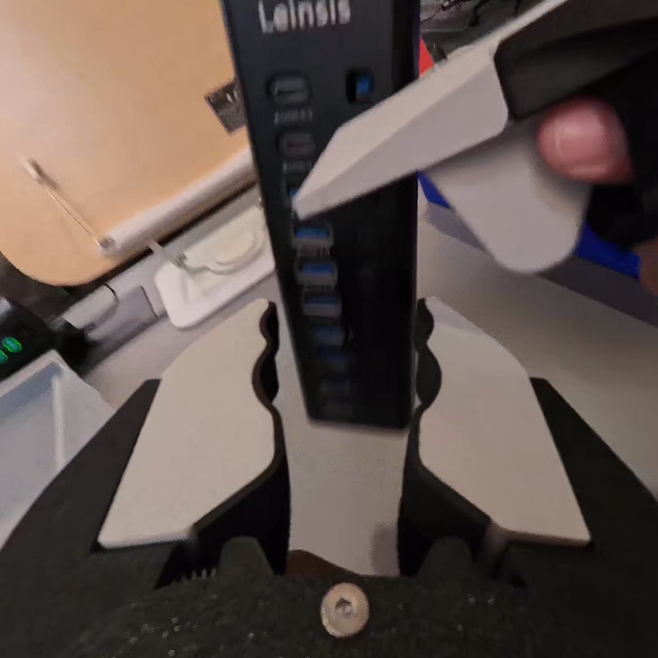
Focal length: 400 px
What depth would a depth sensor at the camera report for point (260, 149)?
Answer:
119 mm
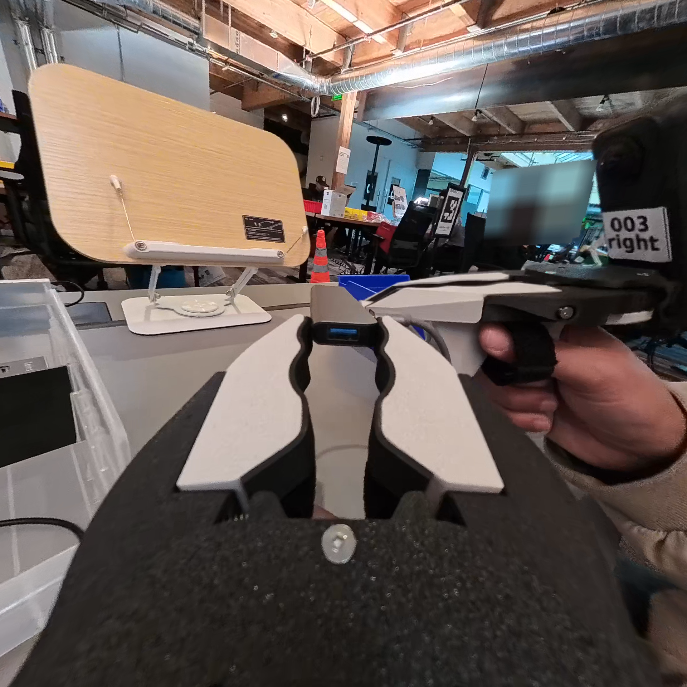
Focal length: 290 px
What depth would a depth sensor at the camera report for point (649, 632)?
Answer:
208 mm
